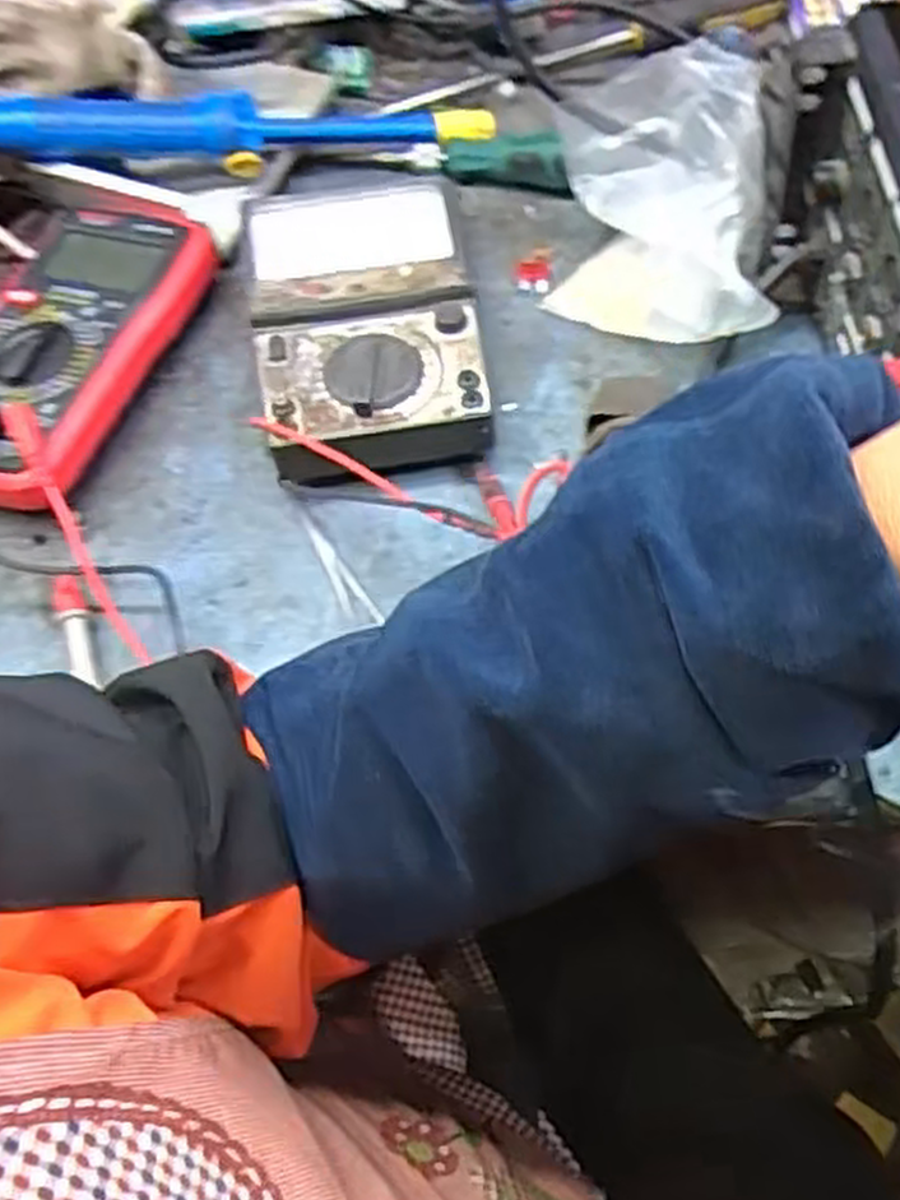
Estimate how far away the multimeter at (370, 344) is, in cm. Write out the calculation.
Edge pixels: (386, 185), (386, 475)
True size ≈ 14.7 cm
Size in pixels = 475 - 185 = 290 px
Focal length ≈ 1020 px
Depth = focal length · true size / size in pixels = 1020 · 14.7 / 290 = 51.7 cm
